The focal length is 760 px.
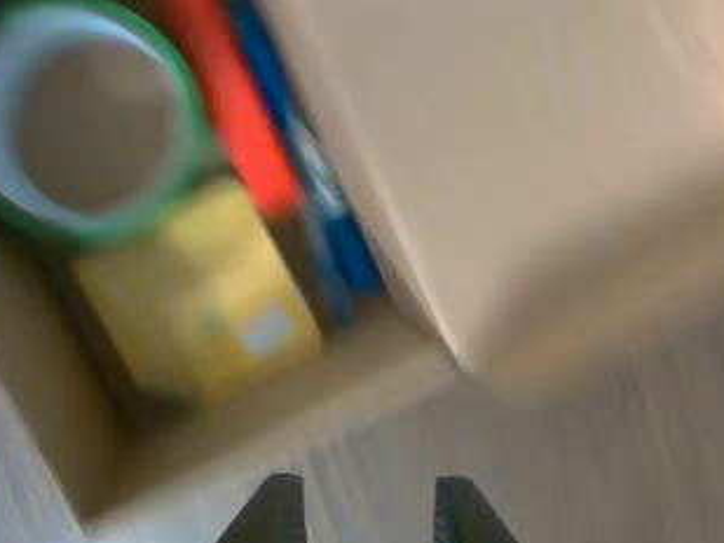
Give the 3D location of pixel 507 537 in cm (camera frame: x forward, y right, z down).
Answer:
(7.7, 1.4, 2.6)

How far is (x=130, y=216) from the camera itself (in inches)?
11.33

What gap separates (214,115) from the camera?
299 mm

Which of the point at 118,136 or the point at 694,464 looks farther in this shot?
the point at 694,464

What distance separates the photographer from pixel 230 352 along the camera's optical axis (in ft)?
1.087

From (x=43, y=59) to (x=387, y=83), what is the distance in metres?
0.160

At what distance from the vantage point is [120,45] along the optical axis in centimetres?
32.3

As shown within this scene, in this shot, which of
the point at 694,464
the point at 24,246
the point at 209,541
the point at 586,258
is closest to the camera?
the point at 586,258

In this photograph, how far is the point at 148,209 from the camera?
28.9cm

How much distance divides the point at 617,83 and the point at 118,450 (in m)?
0.239

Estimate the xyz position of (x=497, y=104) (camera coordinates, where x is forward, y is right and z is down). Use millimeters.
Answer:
(251, 45, -56)

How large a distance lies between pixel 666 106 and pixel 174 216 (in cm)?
19.8

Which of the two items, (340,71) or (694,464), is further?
(694,464)

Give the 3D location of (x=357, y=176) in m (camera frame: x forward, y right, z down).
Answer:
(0.263, -0.002, -0.033)

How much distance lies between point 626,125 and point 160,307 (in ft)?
0.658

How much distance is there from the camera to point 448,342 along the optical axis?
10.02 inches

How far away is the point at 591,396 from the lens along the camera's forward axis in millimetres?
375

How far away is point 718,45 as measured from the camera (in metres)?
0.254

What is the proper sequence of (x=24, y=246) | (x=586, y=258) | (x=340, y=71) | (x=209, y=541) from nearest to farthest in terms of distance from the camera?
(x=340, y=71) → (x=586, y=258) → (x=24, y=246) → (x=209, y=541)

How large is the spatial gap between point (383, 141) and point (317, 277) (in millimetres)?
107

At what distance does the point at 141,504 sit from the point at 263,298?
103 mm

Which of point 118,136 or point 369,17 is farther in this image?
point 118,136

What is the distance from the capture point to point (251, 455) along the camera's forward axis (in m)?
0.255
